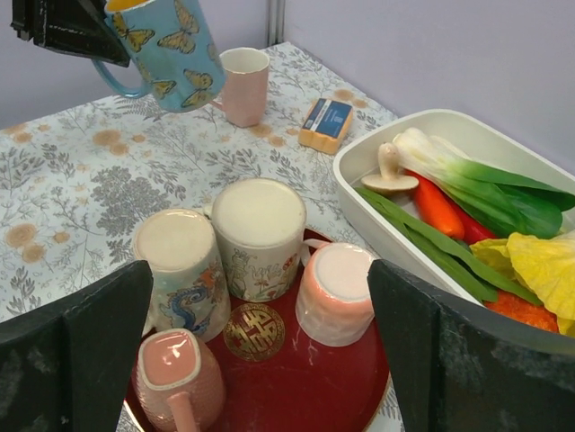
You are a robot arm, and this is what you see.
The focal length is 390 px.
**Compute the norm of the vector from the tray at <326, 378> to the pink mug at <243, 85>.**
Approximately 44 cm

**Which is closer to the camera if you compare the spot at <384, 75> and the pink mug at <243, 85>?**
The pink mug at <243, 85>

**What's the z-distance of the tray at <326, 378> from the camera?**
Approximately 41 cm

**In this picture, how far from the camera is the spot at <97, 301>?**
Approximately 10 cm

**What's the distance between the spot at <336, 298> and the spot at <291, 84>?**
Approximately 54 cm

**Compute the depth of the spot at <9, 61> in camera coordinates.**
Approximately 62 cm

**From where this photo was taken, how far away is the spot at <291, 84>?**
Approximately 79 cm

